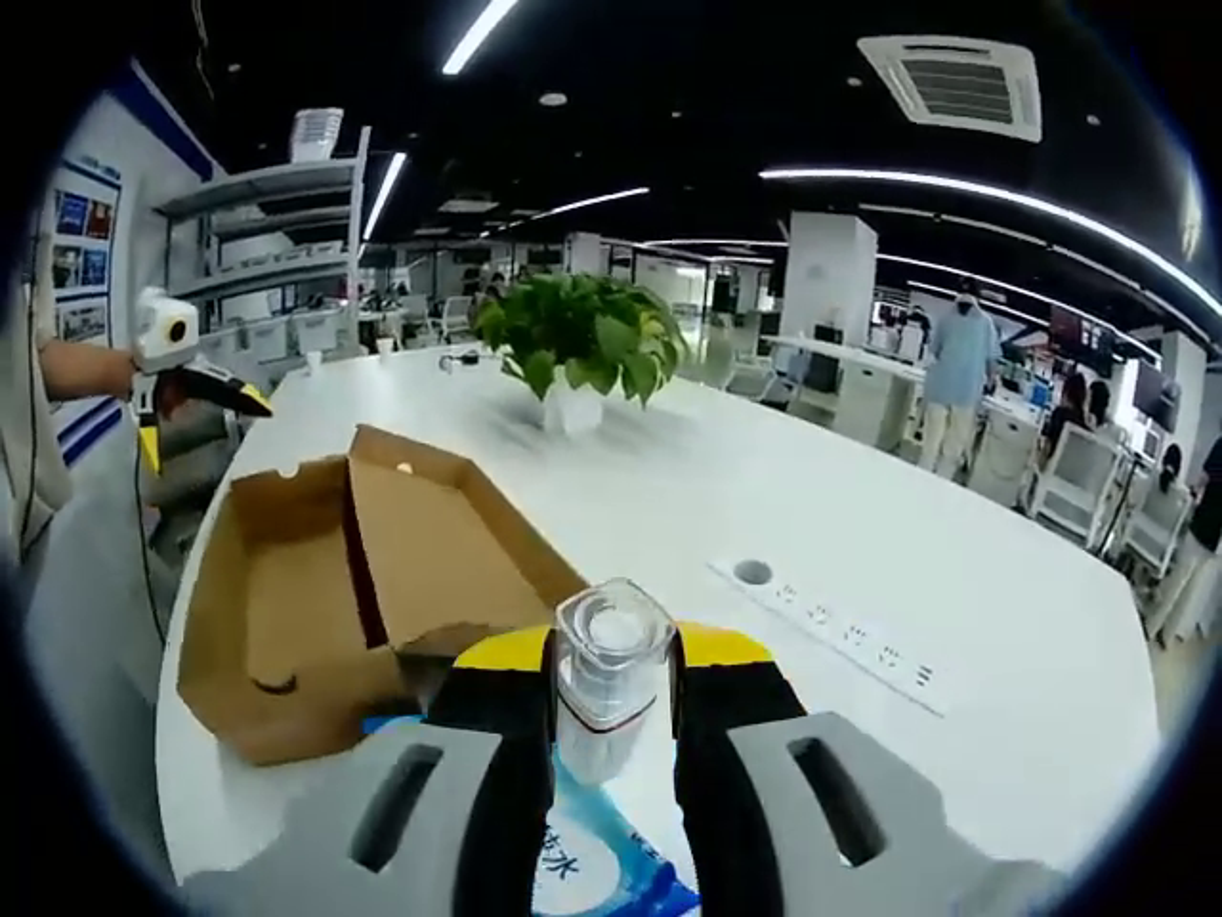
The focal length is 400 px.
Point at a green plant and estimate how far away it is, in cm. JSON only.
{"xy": [604, 329], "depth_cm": 57.5}
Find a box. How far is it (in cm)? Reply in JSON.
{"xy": [354, 572], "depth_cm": 32.6}
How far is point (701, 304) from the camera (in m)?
5.684
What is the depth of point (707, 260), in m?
5.502
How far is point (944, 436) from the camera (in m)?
1.870
